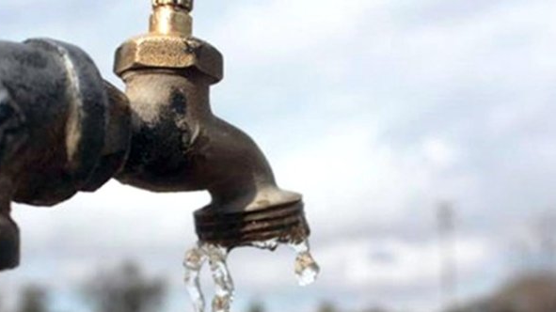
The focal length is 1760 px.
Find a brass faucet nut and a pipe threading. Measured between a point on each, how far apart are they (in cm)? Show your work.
Brass faucet nut: at (169, 55), depth ≈ 42.4 cm
Pipe threading: at (253, 226), depth ≈ 42.6 cm
Difference in the image plane ≈ 4.6 cm
Depth difference = 42.6 - 42.4 = 0.2 cm
Straight-line distance = sqrt(difference in the image plane^2 + depth difference^2) = sqrt(4.6^2 + 0.2^2) = 4.6 cm
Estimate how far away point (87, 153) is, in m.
0.388
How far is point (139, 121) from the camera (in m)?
0.412
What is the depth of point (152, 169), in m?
0.419
